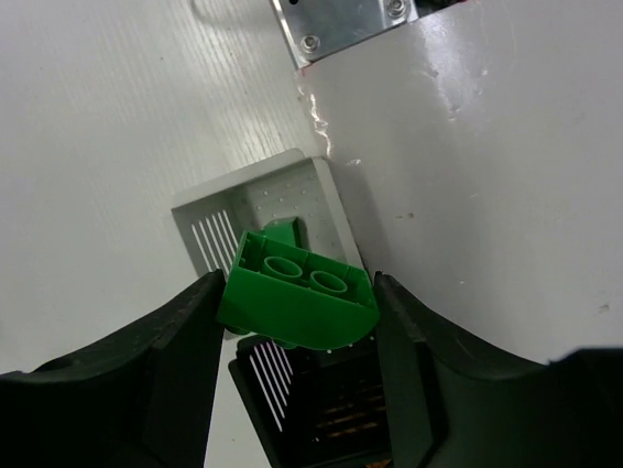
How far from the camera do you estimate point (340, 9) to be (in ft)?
0.91

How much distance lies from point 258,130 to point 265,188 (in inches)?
1.63

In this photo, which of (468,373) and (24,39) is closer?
(468,373)

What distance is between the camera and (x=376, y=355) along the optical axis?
0.33 m

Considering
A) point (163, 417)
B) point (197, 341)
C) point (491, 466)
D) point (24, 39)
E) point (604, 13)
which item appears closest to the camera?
point (491, 466)

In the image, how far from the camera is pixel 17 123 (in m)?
0.32

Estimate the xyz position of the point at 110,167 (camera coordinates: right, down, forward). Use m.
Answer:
(-0.147, -0.048, 0.317)

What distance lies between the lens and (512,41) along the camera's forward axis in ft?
0.92

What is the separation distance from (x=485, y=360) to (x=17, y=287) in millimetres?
372

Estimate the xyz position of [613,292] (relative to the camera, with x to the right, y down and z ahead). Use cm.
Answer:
(21.7, 4.2, 30.3)

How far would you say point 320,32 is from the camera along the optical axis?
0.931 feet

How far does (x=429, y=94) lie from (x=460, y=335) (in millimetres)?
235

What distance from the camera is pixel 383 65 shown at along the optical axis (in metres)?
0.29

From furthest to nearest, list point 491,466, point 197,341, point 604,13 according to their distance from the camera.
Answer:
point 604,13 > point 197,341 > point 491,466

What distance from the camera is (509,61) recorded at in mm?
281

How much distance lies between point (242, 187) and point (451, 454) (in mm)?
262

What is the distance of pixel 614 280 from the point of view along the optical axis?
0.30 m

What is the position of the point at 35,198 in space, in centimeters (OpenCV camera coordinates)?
(-20.7, -2.6, 32.5)

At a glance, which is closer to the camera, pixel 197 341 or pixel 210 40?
pixel 197 341

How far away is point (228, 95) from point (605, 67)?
254 millimetres

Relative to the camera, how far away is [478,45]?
0.28 meters

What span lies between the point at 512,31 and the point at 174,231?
24.8 cm
